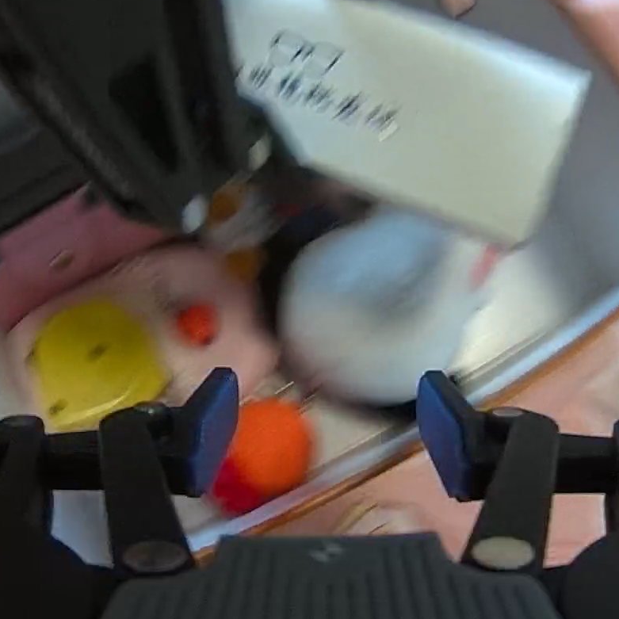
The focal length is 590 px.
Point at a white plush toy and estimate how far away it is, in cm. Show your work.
Pixel: (372, 312)
Edges: (290, 262), (460, 347)
Size in the image = sqrt((460 - 290)^2 + (347 - 262)^2) = 190 px
Actual size: about 8.2 cm
Depth = focal length * actual size / size in the image = 590 * 8.2 / 190 = 25.5 cm
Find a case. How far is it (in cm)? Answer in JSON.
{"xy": [420, 106], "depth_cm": 15.7}
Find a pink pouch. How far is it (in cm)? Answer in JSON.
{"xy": [47, 265], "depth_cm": 23.1}
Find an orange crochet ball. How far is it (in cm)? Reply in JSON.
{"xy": [269, 447], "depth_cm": 23.7}
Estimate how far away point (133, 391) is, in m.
0.228
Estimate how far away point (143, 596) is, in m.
0.049
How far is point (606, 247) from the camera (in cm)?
28.8
